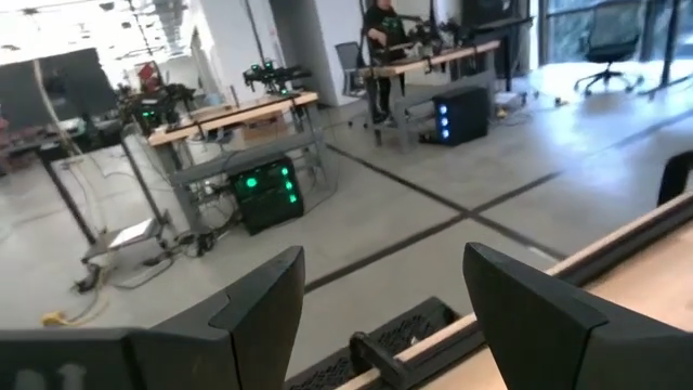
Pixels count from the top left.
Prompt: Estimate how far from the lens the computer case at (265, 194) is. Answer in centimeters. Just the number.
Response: 260.2

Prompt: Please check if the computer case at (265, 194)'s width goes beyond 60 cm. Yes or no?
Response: no

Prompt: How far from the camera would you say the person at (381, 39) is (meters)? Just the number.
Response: 3.383

